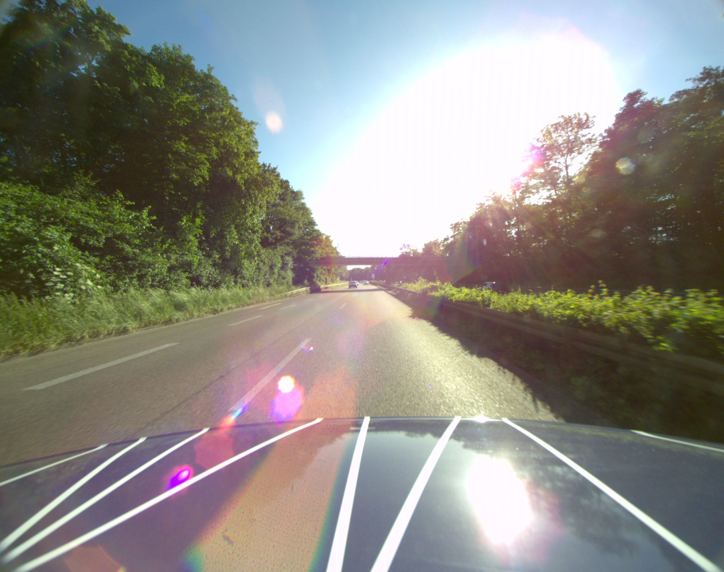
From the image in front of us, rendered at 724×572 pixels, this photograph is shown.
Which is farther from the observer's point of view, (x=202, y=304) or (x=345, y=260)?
(x=345, y=260)

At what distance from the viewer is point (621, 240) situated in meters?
21.2

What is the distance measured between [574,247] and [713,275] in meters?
11.8

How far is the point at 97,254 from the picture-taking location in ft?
39.2

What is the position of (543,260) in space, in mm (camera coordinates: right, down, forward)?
(22823, -3149, 32991)

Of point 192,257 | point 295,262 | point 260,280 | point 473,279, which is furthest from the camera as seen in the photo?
point 473,279

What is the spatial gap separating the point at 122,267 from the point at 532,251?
41.0m

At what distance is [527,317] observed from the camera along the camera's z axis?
15.6 ft

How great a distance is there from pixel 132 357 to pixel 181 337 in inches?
86.3

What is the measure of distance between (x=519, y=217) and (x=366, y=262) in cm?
2768

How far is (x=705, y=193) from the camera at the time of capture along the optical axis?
1642 cm

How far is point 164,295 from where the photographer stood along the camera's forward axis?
1485 cm

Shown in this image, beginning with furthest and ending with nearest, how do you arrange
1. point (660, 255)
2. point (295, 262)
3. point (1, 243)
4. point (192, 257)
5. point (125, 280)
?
1. point (295, 262)
2. point (660, 255)
3. point (192, 257)
4. point (125, 280)
5. point (1, 243)

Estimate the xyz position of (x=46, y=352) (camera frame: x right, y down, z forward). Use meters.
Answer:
(-8.08, 1.69, 7.09)

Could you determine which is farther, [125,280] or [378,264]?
[378,264]

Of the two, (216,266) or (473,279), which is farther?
(473,279)

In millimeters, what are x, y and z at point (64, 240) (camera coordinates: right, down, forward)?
(-10806, -1670, 10013)

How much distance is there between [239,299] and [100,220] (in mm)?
7843

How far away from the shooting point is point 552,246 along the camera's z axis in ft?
92.8

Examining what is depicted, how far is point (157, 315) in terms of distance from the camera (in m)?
11.3

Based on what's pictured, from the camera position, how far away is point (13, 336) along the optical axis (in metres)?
6.88

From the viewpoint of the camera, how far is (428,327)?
9.23m

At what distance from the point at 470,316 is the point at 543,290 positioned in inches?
913
